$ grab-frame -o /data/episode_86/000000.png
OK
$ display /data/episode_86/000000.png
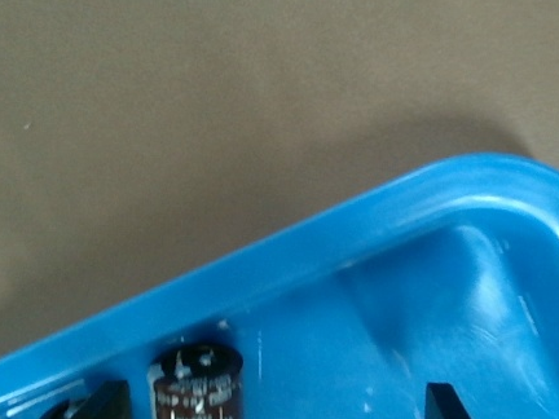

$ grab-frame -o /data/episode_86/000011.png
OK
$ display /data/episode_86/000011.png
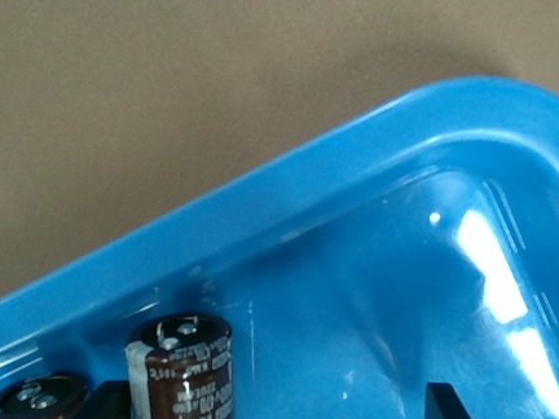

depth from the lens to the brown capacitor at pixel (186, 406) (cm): 13.6
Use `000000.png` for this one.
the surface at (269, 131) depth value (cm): 15.7
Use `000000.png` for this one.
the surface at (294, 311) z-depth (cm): 16.6
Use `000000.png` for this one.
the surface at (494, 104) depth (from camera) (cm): 14.4
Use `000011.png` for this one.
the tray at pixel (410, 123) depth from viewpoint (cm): 10.8
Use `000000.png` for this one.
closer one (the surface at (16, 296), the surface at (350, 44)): surface at (350, 44)
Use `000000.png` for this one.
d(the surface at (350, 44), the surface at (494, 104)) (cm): 4.6
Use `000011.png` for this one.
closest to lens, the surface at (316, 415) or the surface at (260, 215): surface at (260, 215)
